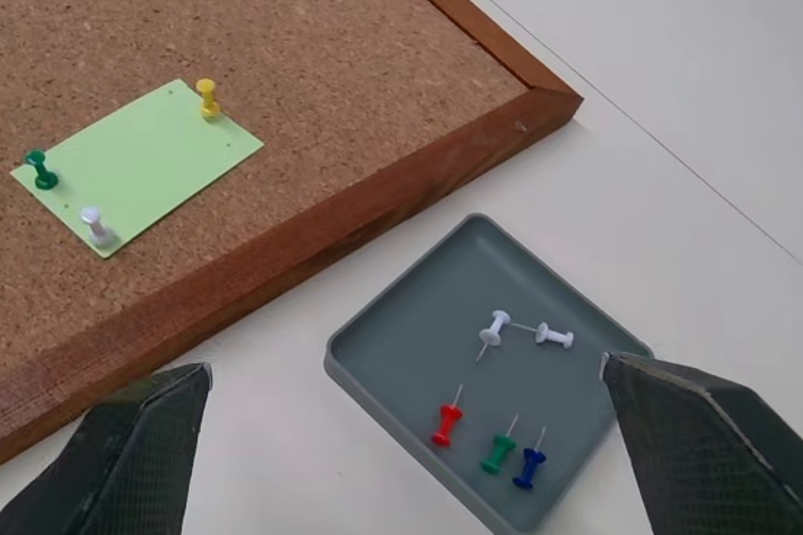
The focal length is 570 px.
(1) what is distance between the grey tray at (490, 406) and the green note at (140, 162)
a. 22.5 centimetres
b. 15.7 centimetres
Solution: b.
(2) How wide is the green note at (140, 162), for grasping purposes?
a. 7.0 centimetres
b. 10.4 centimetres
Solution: a.
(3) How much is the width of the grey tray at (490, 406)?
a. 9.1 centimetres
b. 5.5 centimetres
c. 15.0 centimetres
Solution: a.
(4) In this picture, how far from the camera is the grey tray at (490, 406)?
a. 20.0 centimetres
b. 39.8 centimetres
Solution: a.
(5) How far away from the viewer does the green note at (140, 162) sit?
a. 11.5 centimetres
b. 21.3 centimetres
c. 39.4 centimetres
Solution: b.
